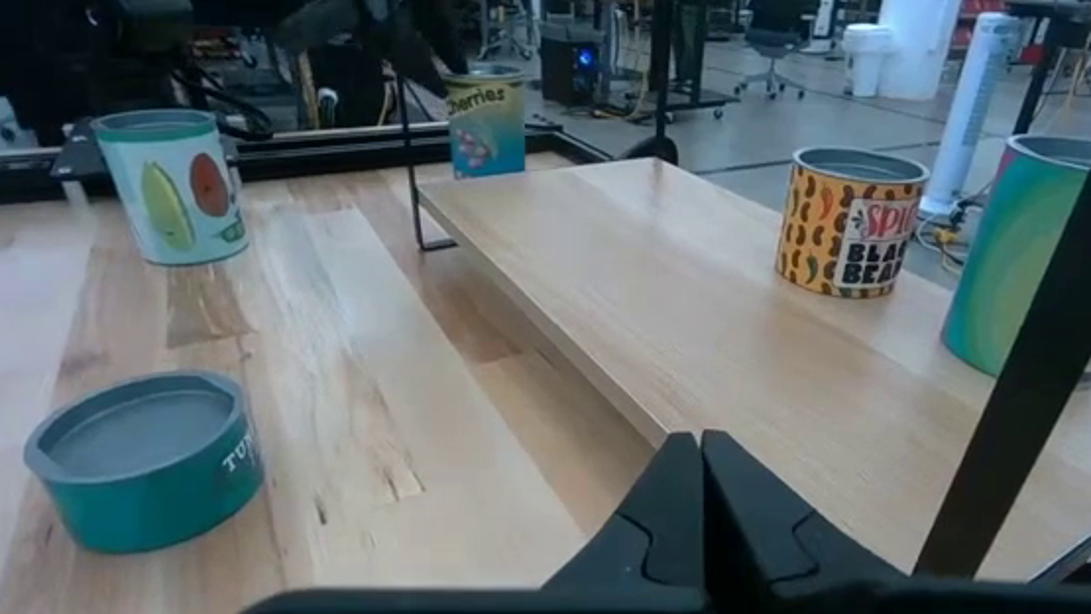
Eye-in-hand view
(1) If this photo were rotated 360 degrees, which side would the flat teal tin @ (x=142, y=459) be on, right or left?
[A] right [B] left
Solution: B
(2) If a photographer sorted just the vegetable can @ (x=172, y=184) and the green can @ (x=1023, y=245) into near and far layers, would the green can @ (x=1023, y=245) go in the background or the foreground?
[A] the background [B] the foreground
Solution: B
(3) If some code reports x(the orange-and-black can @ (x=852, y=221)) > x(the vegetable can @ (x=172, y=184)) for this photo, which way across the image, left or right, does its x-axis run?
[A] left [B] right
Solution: B
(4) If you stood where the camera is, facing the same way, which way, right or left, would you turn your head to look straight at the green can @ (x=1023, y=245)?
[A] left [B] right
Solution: B
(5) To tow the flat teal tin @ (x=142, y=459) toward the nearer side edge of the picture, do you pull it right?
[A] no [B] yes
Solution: A
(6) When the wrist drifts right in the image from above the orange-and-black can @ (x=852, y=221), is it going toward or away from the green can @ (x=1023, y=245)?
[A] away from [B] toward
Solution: B
